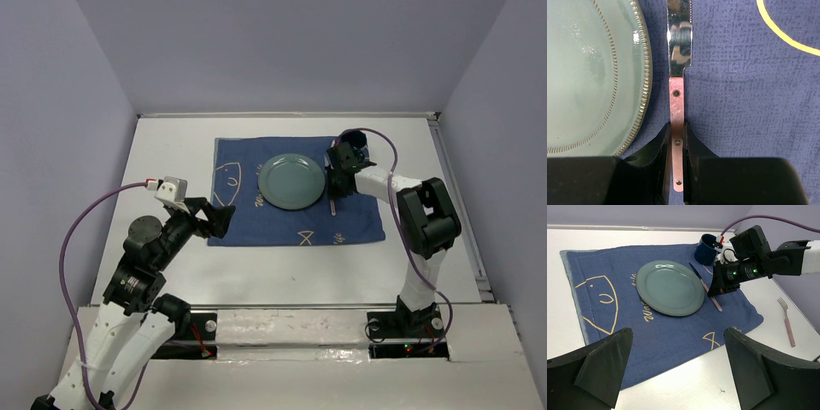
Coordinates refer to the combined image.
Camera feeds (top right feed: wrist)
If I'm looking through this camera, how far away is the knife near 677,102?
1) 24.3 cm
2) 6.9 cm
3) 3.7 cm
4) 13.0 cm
4
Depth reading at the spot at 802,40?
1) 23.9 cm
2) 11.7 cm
2
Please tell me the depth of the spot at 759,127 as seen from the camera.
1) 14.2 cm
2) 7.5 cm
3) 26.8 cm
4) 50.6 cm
1
